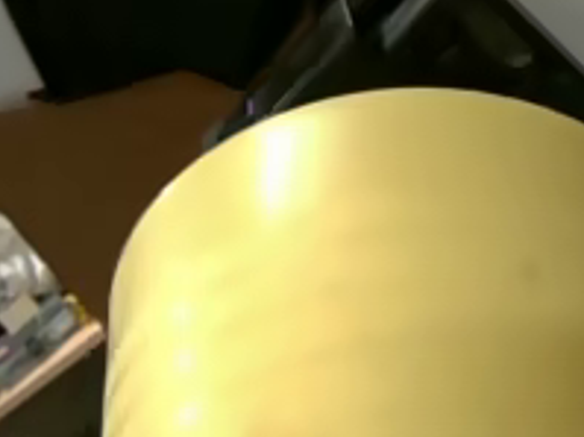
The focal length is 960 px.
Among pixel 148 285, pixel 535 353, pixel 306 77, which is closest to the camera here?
pixel 535 353

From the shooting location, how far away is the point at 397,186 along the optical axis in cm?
8.7

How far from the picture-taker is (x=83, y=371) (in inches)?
84.97

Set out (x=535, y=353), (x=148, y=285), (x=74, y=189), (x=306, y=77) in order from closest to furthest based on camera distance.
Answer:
(x=535, y=353) → (x=148, y=285) → (x=306, y=77) → (x=74, y=189)

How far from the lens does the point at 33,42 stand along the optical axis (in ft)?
0.872

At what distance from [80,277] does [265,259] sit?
3.033 feet

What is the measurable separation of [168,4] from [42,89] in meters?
0.047

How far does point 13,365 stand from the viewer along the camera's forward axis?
6.887 ft

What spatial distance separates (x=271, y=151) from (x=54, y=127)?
34.11 inches

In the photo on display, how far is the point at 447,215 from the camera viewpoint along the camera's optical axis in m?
0.085

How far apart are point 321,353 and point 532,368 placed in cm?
1.8

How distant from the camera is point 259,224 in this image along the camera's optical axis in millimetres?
90

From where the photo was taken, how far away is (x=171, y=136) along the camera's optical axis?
91.7 centimetres

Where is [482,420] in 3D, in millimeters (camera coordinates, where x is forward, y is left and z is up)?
(74, -15, -16)

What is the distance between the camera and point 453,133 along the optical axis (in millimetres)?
91

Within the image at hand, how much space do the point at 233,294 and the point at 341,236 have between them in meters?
0.011

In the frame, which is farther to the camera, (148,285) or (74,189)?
(74,189)

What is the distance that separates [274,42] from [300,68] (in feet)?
0.228

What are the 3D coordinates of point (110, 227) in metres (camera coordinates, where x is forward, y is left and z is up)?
(0.962, 0.174, -0.011)

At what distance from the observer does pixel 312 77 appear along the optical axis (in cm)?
18.1

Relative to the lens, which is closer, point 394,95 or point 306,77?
point 394,95

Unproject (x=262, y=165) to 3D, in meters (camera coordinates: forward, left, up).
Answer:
(0.094, 0.003, 0.005)
